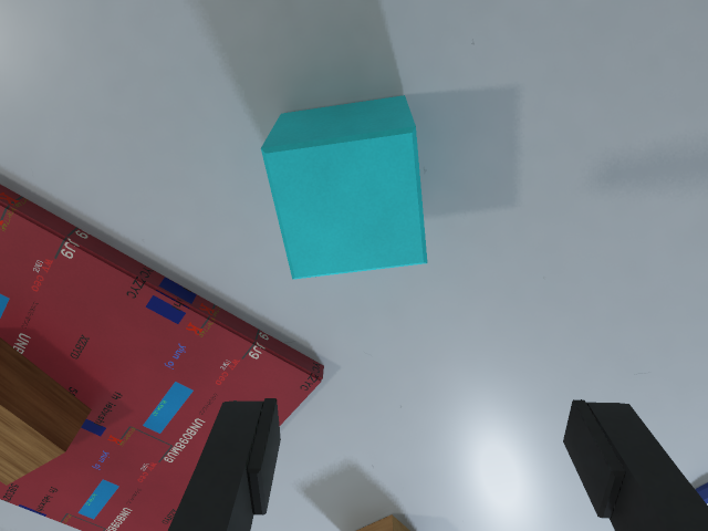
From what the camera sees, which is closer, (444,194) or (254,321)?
(444,194)

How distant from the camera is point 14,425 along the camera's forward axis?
0.655 feet

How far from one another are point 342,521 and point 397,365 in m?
0.114

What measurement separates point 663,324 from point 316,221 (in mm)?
158

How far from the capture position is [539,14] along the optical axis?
0.508ft

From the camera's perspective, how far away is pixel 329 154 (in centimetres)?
13.5

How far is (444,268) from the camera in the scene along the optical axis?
0.199 meters

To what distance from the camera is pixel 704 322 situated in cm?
21.0

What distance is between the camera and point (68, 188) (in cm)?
18.5

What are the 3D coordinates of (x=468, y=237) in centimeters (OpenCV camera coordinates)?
(4.3, -1.1, 19.2)

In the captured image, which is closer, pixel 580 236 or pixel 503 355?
pixel 580 236

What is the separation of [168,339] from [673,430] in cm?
23.4

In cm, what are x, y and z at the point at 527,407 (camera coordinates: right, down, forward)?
(8.0, 6.6, 23.5)

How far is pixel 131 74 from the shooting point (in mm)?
165

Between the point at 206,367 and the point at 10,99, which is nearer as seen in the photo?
the point at 10,99

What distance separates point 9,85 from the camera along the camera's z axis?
6.58 inches

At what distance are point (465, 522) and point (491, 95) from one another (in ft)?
0.743
